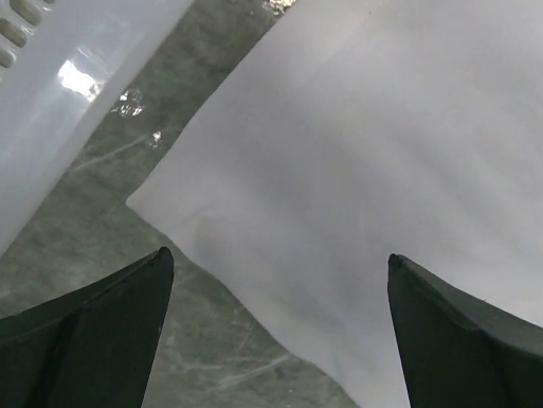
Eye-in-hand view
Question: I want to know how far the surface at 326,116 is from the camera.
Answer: approximately 6.6 in

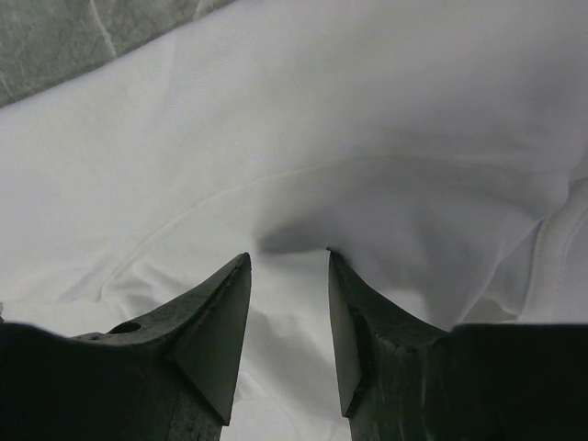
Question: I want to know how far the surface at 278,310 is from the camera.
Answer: approximately 6.7 in

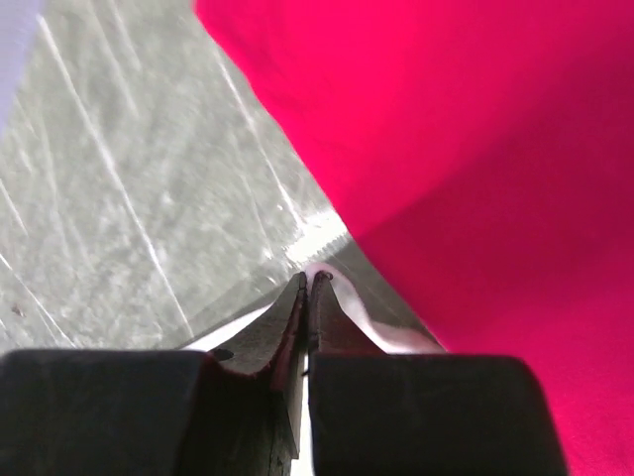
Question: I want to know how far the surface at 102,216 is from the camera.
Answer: approximately 10.4 in

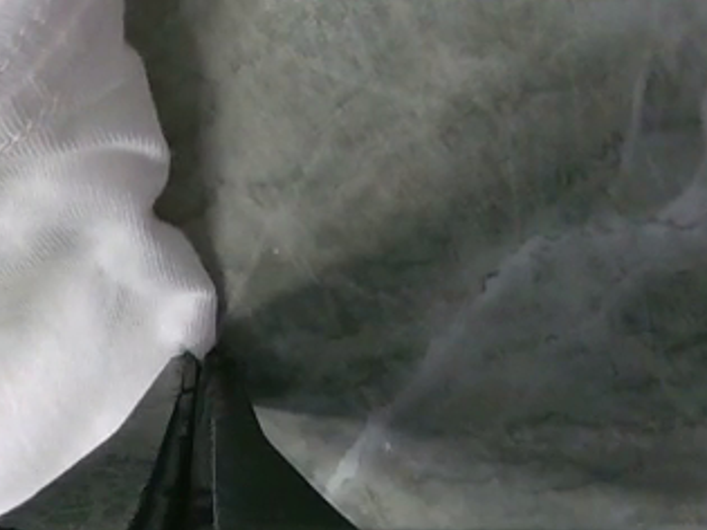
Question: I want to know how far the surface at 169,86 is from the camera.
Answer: approximately 4.7 in

